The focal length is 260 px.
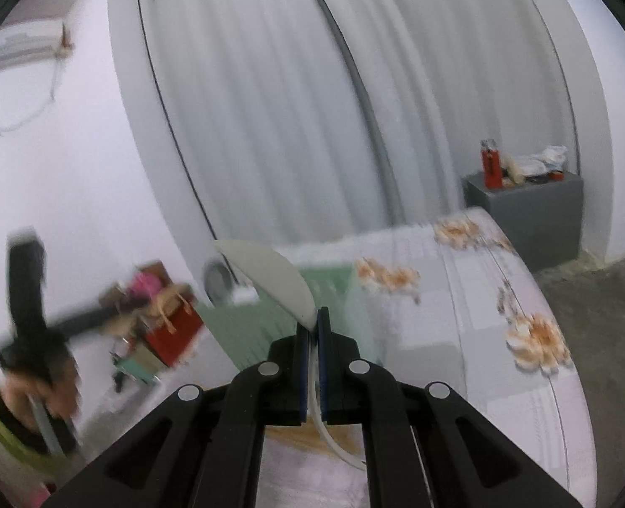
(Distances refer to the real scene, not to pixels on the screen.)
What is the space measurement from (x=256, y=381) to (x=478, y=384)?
0.256 m

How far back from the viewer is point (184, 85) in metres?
1.033

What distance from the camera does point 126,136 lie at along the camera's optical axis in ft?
3.033

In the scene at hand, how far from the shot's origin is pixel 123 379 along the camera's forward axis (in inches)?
43.04

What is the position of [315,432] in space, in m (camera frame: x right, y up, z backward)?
(0.004, -0.192, -0.230)

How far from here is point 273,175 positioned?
119.1cm

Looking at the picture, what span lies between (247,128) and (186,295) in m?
0.890

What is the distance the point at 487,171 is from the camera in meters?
0.820

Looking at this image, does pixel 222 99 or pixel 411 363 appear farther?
pixel 222 99

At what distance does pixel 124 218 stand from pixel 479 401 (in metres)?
1.588

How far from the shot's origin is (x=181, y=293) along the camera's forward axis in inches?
46.55

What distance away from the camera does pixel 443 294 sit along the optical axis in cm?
36.1

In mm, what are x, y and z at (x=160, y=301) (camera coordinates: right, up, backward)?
(-706, -220, -1043)

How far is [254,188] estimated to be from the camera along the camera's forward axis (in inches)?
49.26

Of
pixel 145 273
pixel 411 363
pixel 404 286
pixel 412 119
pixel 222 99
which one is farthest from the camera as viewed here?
pixel 145 273

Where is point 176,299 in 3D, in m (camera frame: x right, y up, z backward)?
(-0.667, -0.223, -1.131)

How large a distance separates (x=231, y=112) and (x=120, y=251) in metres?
1.061

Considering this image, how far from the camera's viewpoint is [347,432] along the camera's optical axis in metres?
0.220

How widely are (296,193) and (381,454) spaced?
121.4 cm

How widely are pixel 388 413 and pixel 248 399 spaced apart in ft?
0.126

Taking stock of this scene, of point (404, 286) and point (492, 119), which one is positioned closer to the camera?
point (404, 286)

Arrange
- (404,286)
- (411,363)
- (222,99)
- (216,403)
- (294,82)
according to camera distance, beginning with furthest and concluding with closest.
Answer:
(222,99) → (294,82) → (404,286) → (411,363) → (216,403)
